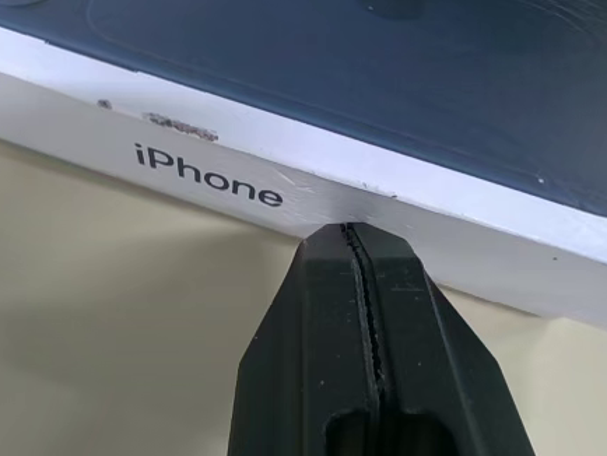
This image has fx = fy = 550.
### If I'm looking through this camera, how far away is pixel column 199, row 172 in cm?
9.7

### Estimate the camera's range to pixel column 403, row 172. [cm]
8.8

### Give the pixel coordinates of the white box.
column 435, row 220

